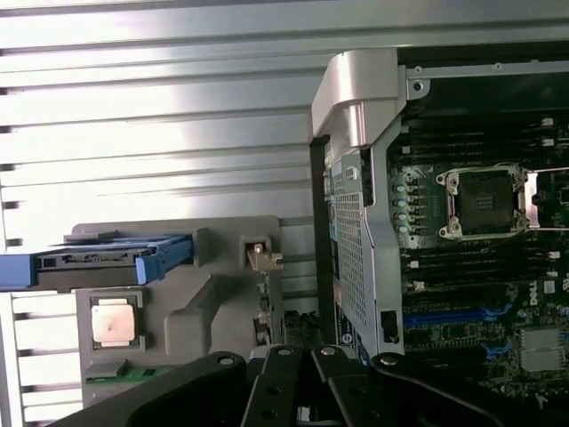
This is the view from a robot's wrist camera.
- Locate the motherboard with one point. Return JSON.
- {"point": [480, 266]}
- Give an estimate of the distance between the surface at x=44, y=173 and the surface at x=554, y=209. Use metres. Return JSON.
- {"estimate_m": 0.547}
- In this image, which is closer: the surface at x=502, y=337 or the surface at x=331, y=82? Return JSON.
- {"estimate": "surface at x=331, y=82"}
